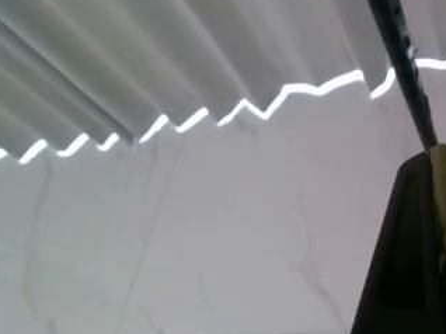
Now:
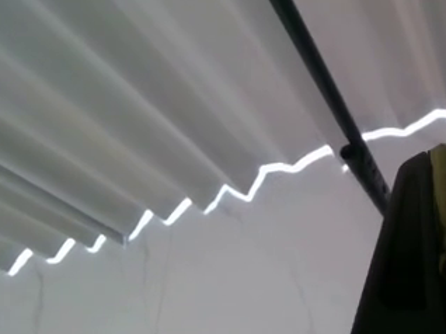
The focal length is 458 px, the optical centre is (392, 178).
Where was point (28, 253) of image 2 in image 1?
[42, 143]
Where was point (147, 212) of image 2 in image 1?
[163, 116]
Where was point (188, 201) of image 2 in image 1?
[204, 110]
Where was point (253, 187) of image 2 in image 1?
[272, 105]
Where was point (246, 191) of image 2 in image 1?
[264, 108]
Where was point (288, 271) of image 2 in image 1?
[295, 193]
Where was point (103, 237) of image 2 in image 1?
[115, 136]
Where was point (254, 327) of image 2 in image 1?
[250, 245]
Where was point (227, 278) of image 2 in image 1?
[231, 192]
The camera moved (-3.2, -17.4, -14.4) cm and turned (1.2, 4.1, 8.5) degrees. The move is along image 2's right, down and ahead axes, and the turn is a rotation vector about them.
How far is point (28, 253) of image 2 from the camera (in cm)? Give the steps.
Match in image 1: (42, 143)
Lens distortion: too large to triangulate
Estimated depth ≈ 173.7 cm
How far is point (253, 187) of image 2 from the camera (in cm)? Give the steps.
Match in image 1: (272, 105)
Lens distortion: small
With the camera's turn undone = (272, 105) rotated by (-1.2, -4.1, -8.5) degrees = (228, 135)
Shift in y = 135 - 187 = -52 px
Pixels from centre = 135 - 178 = -43 px
Depth = (focal length * move down - pixels from centre * move ahead) / shift = (458 * (-17.4) - (-43) * (-14.4)) / (-52) = (-7969.2 - 619.2) / (-52) = -8588.4 / (-52) = 165.2 cm
